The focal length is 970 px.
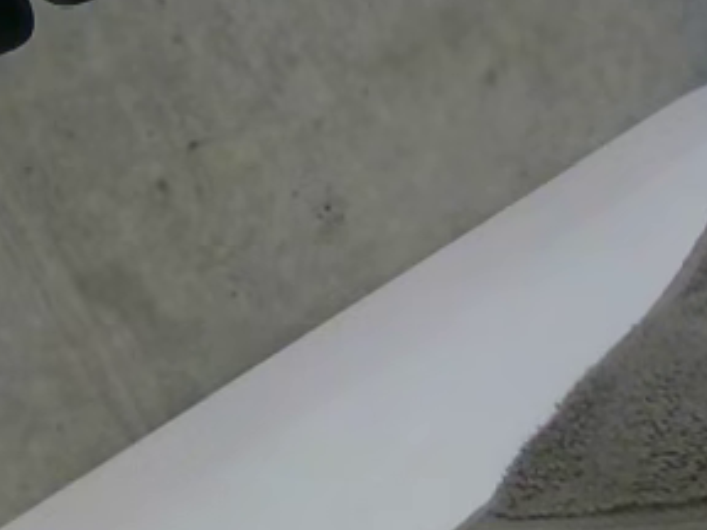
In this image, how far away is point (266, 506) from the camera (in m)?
0.464

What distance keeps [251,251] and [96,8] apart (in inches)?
8.12

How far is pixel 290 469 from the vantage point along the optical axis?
495 millimetres

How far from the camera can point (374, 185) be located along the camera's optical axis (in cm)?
79.0

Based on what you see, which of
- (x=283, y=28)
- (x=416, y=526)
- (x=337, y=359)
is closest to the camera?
(x=416, y=526)

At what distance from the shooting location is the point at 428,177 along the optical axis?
2.674ft

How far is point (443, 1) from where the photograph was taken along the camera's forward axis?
827 mm

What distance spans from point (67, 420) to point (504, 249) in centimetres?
33.6

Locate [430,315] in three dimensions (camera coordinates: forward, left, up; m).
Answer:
(0.643, -0.052, -0.034)

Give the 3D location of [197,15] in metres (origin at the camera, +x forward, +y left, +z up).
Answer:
(0.722, 0.115, 0.185)

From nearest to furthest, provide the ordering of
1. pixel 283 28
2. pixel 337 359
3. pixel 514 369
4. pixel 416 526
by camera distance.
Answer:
pixel 416 526 < pixel 514 369 < pixel 337 359 < pixel 283 28

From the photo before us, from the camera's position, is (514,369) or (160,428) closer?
(514,369)

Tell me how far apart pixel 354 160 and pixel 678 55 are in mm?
388

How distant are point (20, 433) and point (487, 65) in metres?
0.489

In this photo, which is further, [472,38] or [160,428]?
[472,38]

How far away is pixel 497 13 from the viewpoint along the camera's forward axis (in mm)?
854

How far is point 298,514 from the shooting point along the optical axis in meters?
0.441

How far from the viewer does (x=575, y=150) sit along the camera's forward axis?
892 mm

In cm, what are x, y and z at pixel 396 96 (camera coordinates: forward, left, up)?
(80.3, -3.6, 13.9)

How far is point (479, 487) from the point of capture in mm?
384

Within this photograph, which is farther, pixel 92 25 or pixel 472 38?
pixel 472 38

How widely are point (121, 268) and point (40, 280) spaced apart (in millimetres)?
57

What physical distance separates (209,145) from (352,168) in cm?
12.1
